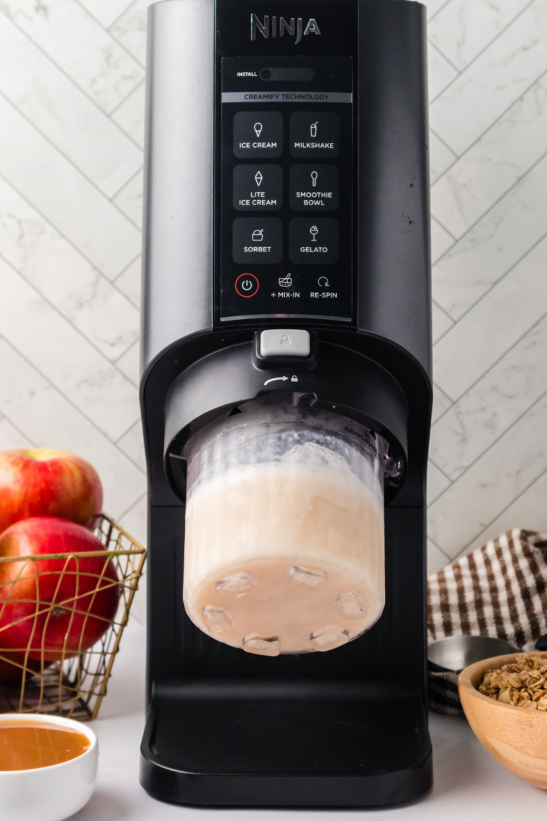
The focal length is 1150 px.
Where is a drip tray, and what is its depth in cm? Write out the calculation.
Position in the image: (283, 742)
Endpoints: (143, 745), (429, 742)
Apparent size = √((429 - 143)² + (745 - 742)²) = 286 px
True size ≈ 16.8 cm
Distance from the camera = focal length × true size / apparent size = 1150 × 16.8 / 286 = 67.6 cm
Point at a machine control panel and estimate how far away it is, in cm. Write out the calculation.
Position in the image: (286, 189)
Endpoints: (283, 317), (288, 57)
Apparent size = √((288 - 283)² + (317 - 57)²) = 260 px
True size ≈ 14.6 cm
Distance from the camera = focal length × true size / apparent size = 1150 × 14.6 / 260 = 64.6 cm
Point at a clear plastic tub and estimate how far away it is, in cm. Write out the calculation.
Position in the image: (284, 529)
Endpoints: (282, 652), (284, 394)
Apparent size = √((284 - 282)² + (652 - 394)²) = 258 px
True size ≈ 13.6 cm
Distance from the camera = focal length × true size / apparent size = 1150 × 13.6 / 258 = 60.6 cm
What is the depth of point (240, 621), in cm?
61.7
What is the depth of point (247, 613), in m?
0.612
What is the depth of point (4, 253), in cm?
99.9
